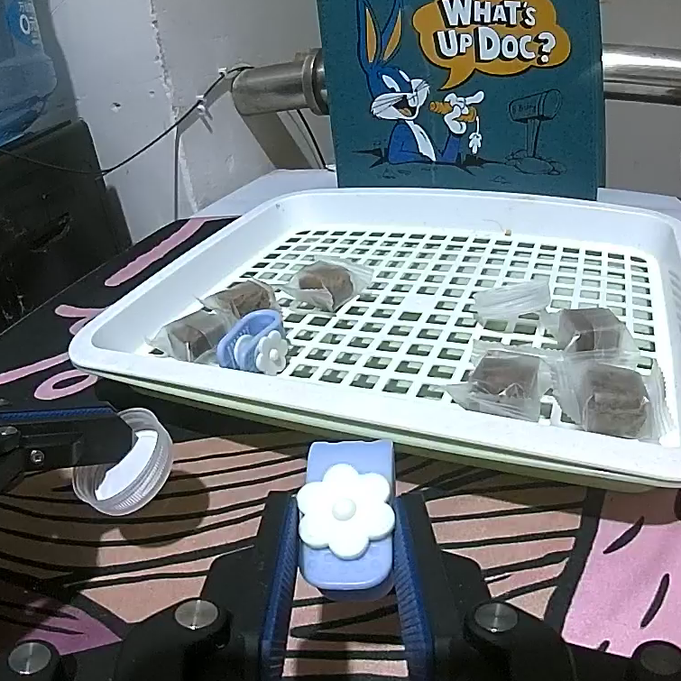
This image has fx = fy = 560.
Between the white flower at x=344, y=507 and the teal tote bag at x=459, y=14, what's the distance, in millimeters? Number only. 472
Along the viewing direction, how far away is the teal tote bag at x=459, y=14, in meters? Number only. 0.420
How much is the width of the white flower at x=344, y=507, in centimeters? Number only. 1.9
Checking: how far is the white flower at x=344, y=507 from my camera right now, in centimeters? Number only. 11.6
